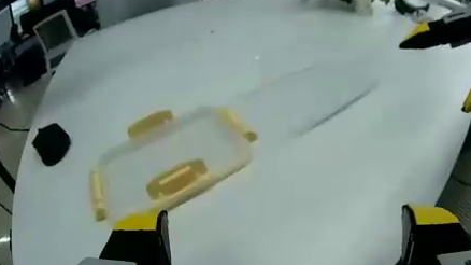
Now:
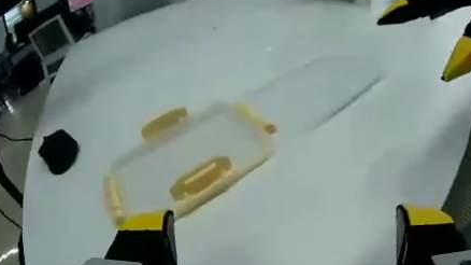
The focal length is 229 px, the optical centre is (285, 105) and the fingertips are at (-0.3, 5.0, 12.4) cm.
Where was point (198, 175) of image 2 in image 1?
[172, 176]
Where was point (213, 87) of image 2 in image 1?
[202, 91]
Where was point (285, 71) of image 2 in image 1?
[275, 77]
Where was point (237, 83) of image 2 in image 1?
[225, 88]
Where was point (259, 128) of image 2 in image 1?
[240, 135]
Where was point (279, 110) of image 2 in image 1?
[263, 117]
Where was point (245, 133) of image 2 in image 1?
[226, 138]
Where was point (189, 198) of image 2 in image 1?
[165, 198]
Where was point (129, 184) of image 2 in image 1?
[113, 179]
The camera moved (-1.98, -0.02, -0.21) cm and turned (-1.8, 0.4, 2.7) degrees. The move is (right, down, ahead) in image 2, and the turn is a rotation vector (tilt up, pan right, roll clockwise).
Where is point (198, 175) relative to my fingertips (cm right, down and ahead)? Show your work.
In image 1: (172, 176)
Lens distortion: too large to triangulate
Depth by eye ≈ 17.2 cm
Right of the camera ≈ -7.1 cm
Down from the camera ≈ 5.7 cm
From the fingertips = (right, down, depth) - fingertips = (-7.1, 5.7, 17.2) - (-0.3, 5.0, 12.4) = (-6.8, 0.7, 4.8) cm
Would the fingertips close on that exact spot? no
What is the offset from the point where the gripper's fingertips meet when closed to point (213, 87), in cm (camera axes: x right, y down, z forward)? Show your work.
In image 1: (202, 91)
Lens distortion: too large to triangulate
Depth by eye ≈ 33.2 cm
Right of the camera ≈ -10.8 cm
Down from the camera ≈ -2.6 cm
From the fingertips = (right, down, depth) - fingertips = (-10.8, -2.6, 33.2) - (-0.3, 5.0, 12.4) = (-10.5, -7.6, 20.8) cm
Would the fingertips close on that exact spot? no
